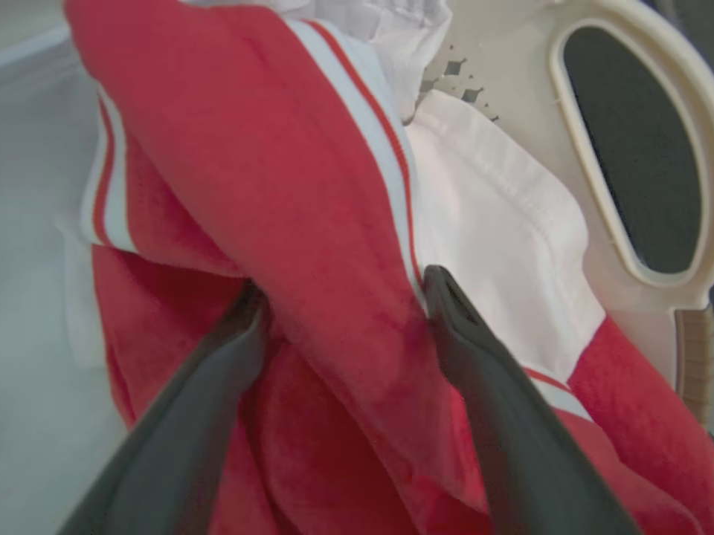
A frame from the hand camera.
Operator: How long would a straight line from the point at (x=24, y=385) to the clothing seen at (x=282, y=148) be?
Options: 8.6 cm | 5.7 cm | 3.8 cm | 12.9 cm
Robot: 12.9 cm
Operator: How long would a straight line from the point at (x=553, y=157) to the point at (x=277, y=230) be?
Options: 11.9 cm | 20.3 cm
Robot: 11.9 cm
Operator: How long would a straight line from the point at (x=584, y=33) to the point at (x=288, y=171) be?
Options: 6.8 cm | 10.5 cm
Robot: 10.5 cm
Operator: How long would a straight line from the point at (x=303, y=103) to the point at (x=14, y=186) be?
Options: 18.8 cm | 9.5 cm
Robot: 9.5 cm
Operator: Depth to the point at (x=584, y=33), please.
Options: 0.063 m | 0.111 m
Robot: 0.111 m
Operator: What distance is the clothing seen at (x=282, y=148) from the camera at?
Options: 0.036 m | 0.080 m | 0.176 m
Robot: 0.080 m
